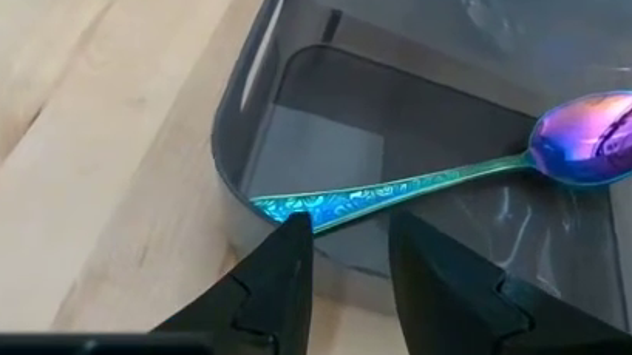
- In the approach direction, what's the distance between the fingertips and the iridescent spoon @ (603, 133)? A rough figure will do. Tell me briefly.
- The iridescent spoon @ (603, 133) is 11 centimetres ahead.
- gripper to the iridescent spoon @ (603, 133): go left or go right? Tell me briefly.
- Right, as far as I can tell.
